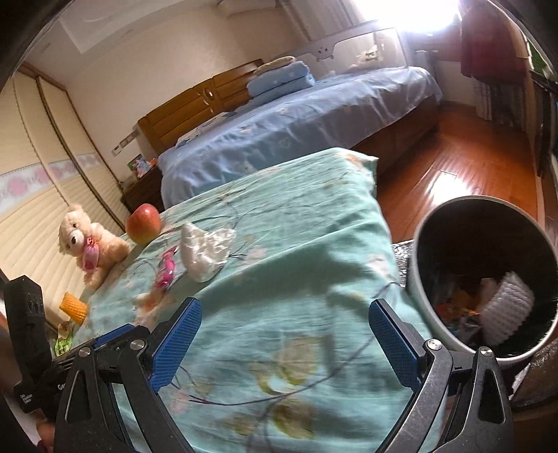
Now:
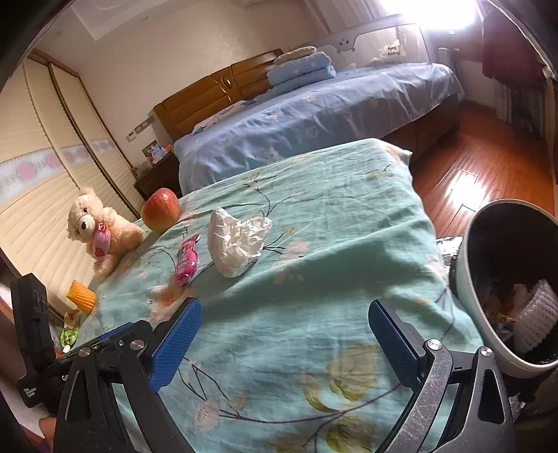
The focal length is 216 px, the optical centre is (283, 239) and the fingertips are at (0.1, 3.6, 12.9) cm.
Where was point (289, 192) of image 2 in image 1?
[255, 204]
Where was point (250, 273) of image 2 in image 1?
[217, 277]
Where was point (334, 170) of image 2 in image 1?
[295, 181]
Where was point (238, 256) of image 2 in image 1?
[205, 264]
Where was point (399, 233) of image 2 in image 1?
[342, 236]
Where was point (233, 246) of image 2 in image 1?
[200, 255]
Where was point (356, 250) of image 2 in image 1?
[301, 253]
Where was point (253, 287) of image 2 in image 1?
[217, 290]
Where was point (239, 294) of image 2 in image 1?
[206, 296]
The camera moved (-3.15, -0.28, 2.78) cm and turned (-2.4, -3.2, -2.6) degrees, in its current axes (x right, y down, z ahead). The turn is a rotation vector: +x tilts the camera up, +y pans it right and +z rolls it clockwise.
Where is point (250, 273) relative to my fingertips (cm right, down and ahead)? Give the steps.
Match in image 1: (217, 277)
Lens distortion: too large to triangulate
Depth by eye ≈ 22.0 cm
Right of the camera = (x - centre x) * depth / focal length = (250 - 283) * 22.0 / 216 = -3.4 cm
Down from the camera = (y - centre y) * depth / focal length = (273 - 239) * 22.0 / 216 = 3.5 cm
Offset = (right, down, depth) - fingertips = (-3.4, 3.5, 22.0) - (0.1, 3.6, 12.9) = (-3.5, -0.1, 9.1) cm
If I closed now, would that point be between the fingertips? no
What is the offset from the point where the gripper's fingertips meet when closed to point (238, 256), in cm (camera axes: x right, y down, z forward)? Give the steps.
Match in image 1: (205, 264)
Lens distortion: too large to triangulate
Depth by eye ≈ 20.4 cm
Right of the camera = (x - centre x) * depth / focal length = (238 - 283) * 20.4 / 216 = -4.2 cm
Down from the camera = (y - centre y) * depth / focal length = (256 - 239) * 20.4 / 216 = 1.6 cm
Offset = (right, down, depth) - fingertips = (-4.2, 1.6, 20.4) - (0.1, 3.6, 12.9) = (-4.3, -2.0, 7.5) cm
If I closed now, would that point be between the fingertips? no
